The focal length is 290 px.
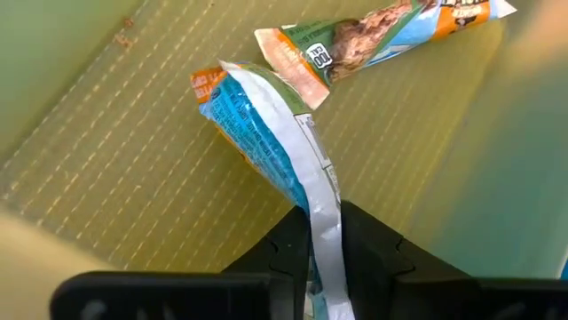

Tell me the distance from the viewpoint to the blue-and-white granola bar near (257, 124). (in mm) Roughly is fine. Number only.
90
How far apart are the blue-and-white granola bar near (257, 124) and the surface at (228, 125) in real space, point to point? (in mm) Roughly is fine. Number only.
12
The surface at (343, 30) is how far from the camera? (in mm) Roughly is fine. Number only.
131
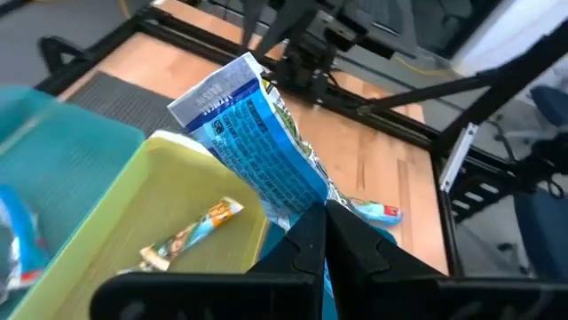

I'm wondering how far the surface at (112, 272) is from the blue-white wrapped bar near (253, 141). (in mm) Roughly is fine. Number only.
332
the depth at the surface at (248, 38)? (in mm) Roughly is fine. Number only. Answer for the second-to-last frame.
138
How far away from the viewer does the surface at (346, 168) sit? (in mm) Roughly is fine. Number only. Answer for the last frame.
573
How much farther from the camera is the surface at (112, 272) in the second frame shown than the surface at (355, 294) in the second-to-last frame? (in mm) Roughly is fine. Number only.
254
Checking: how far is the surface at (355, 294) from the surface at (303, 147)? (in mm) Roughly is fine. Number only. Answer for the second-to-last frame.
45
